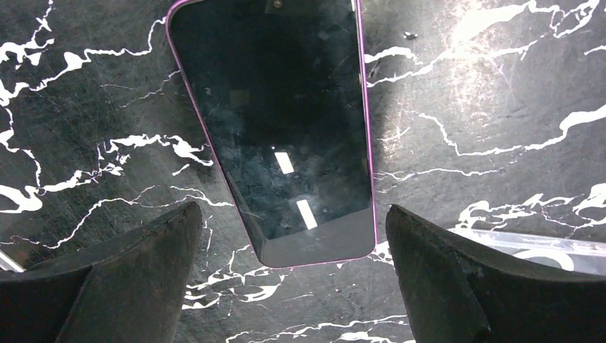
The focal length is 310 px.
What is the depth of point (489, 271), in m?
0.072
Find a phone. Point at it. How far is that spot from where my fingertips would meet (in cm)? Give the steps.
Where the fingertips would meet: pixel (292, 211), depth: about 14.9 cm
Phone: pixel (268, 53), depth: about 11.7 cm
Ahead = object depth - fingertip depth = 11.7 - 14.9 = -3.2 cm
Right of the fingertips: about -0.9 cm
Down from the fingertips: about -6.4 cm
Distance = sqrt(ahead^2 + right^2 + down^2) = sqrt((-3.2)^2 + (-0.9)^2 + (-6.4)^2) = 7.2 cm
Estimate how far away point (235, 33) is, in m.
0.113
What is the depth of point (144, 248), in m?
0.095
